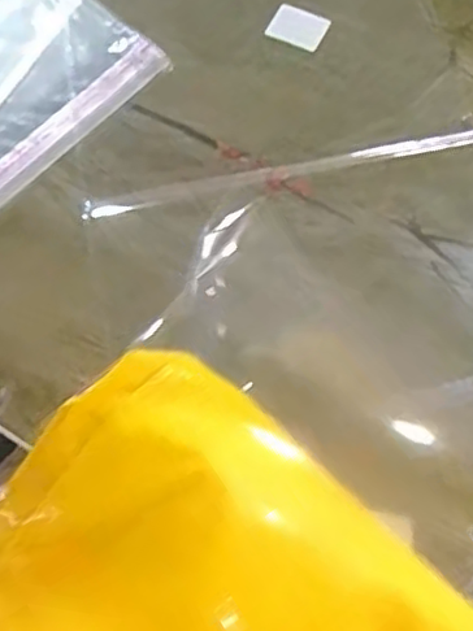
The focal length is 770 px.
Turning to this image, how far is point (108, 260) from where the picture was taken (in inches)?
19.16

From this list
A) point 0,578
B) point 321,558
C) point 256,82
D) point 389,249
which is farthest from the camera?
point 256,82

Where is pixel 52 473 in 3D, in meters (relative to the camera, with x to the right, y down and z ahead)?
(-0.068, 0.058, 0.296)

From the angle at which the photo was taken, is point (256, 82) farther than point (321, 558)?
Yes

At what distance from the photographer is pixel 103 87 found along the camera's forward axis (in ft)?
1.731

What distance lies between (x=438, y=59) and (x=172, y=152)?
194mm

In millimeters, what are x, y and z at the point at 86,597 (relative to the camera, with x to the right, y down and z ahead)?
(-52, 98, 279)

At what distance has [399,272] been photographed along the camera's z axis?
1.495 ft

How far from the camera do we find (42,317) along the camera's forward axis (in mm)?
478

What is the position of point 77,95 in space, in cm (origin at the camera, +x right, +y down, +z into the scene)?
(-10.8, -15.0, 52.6)

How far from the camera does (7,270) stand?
0.490 metres

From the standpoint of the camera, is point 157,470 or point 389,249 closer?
point 157,470

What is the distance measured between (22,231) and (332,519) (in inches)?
12.09

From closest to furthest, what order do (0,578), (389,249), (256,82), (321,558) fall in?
(321,558) < (0,578) < (389,249) < (256,82)

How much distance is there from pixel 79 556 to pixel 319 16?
1.342ft

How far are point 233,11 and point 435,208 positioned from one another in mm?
212

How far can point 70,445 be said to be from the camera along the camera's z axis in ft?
0.963

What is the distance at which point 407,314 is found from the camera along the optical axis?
0.444 metres

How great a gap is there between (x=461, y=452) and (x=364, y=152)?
0.652 feet

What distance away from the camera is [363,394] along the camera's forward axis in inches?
16.64

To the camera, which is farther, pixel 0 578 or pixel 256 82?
pixel 256 82

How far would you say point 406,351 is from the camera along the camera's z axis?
1.430 feet

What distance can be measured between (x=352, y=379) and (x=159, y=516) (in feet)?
0.580
